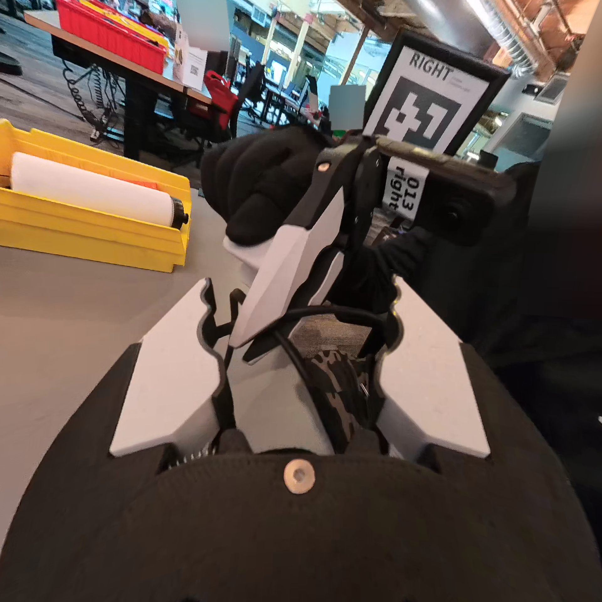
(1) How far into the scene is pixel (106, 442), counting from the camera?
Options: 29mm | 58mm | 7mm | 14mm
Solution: 58mm
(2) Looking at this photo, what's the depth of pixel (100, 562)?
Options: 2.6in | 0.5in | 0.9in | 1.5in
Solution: 1.5in
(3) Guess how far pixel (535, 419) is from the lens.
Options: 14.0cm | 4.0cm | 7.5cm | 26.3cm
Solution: 26.3cm
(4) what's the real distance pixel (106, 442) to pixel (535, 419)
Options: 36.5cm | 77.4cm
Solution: 36.5cm
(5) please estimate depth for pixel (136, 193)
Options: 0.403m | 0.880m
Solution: 0.403m
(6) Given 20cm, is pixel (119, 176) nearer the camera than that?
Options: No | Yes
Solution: No
